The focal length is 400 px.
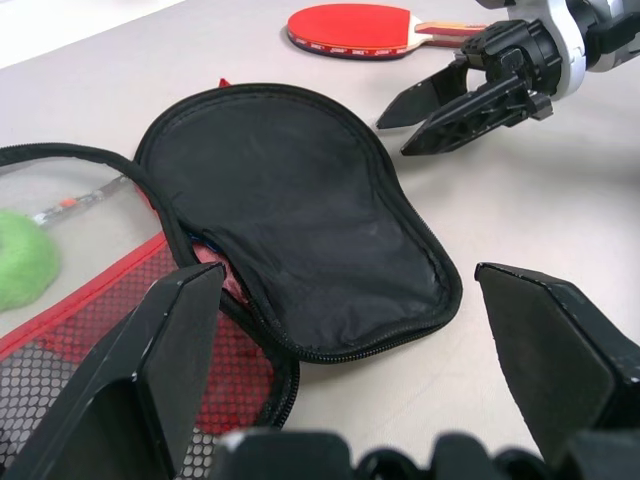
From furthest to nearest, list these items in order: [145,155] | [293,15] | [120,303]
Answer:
[293,15]
[145,155]
[120,303]

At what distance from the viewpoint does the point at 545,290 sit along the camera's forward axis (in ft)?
0.250

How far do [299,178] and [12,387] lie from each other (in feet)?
0.615

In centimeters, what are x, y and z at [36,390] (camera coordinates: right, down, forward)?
(-11.5, 6.1, 15.8)

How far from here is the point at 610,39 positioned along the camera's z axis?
8.91 inches

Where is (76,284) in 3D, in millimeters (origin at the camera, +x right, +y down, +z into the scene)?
(-133, 23, 213)

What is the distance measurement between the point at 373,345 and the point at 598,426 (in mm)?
129

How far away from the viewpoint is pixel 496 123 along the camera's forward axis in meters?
0.238

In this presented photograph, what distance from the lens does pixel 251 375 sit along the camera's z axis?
177 mm

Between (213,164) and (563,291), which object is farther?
(213,164)

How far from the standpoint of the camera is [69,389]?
57 mm

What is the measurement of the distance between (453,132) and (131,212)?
0.685 ft

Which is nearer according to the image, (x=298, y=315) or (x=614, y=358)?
(x=614, y=358)

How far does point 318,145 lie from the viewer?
289 mm

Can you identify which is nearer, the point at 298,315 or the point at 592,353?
the point at 592,353

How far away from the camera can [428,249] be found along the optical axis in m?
0.227

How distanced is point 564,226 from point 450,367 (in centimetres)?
13.7

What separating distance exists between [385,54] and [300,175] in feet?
0.742

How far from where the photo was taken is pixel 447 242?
0.248 m

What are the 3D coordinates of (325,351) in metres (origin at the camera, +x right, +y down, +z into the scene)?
(0.003, 0.051, 0.182)

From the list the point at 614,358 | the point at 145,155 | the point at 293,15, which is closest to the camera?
the point at 614,358

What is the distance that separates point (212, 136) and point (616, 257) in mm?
285

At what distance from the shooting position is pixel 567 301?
7.2cm
